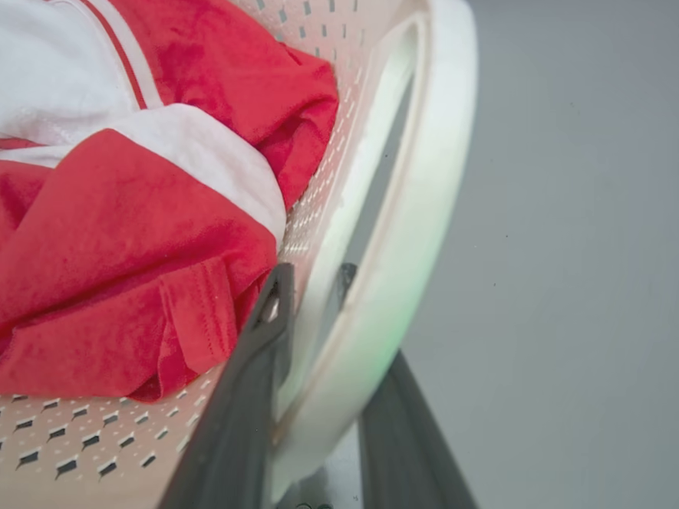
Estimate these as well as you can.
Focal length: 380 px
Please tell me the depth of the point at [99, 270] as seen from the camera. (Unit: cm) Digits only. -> 14.5
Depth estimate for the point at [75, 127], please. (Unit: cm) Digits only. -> 17.1
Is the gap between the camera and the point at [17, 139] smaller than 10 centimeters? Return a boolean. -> false
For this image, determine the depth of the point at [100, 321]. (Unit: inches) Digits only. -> 5.7
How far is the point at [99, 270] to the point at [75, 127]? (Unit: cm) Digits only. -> 7.9
